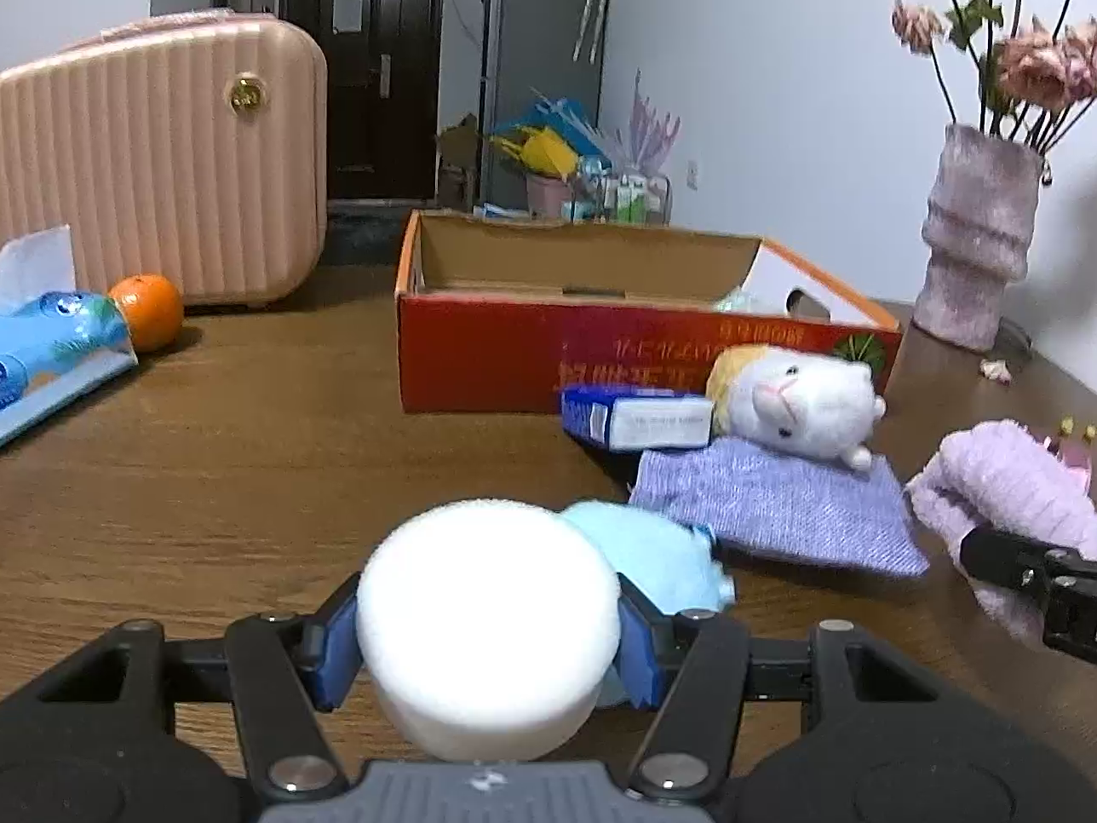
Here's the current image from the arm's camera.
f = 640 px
The pink case @ [169, 136] is where the white round sponge @ [486, 606] has to end up. Which way does it move, left or right? Return JSON.
=> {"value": "left"}
For a robot that picked up the small blue tissue packet @ [614, 417], which way would it carry it to reach the pink case @ [169, 136], left or right in the frame? Return JSON.
=> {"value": "left"}
Which way must the tissue pack @ [8, 371] move to reach the small blue tissue packet @ [614, 417], left or right? Return JSON.
=> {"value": "right"}
The cardboard box @ [510, 313] doesn't move. Which way, right or left, does the pink case @ [169, 136] need to travel in the image to reach it? Return JSON.
=> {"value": "right"}
is the pink case @ [169, 136] down or up from the cardboard box @ [510, 313] in the photo? one word answer
Return JSON.
=> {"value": "up"}
Is the width of the small blue tissue packet @ [614, 417] over 5 cm? Return JSON.
=> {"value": false}
